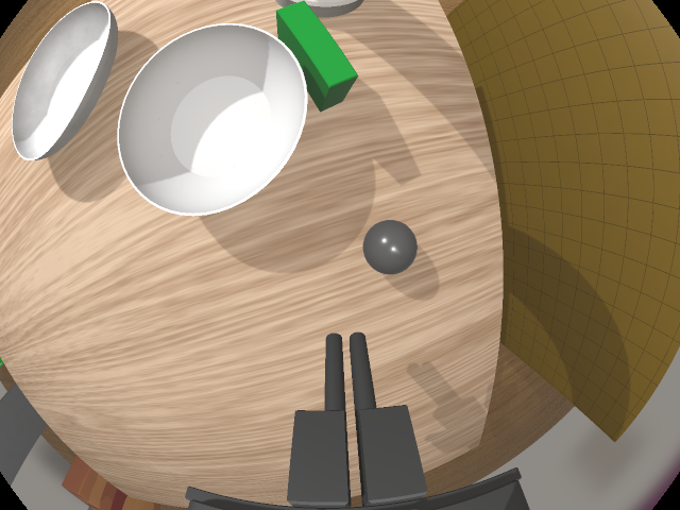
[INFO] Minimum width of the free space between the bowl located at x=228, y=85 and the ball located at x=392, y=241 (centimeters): 7.9
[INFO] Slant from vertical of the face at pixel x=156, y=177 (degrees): 31
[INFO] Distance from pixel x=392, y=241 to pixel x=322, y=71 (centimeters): 12.1
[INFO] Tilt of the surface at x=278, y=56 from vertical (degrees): 22
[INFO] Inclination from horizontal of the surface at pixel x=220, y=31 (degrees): 76
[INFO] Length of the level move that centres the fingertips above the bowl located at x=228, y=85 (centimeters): 16.7
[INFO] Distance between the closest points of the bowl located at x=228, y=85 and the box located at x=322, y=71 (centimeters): 0.5
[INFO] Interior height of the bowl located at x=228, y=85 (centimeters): 4.1
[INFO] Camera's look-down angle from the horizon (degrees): 72
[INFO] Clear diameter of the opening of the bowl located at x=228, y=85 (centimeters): 13.3
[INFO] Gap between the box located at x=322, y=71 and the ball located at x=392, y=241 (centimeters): 9.8
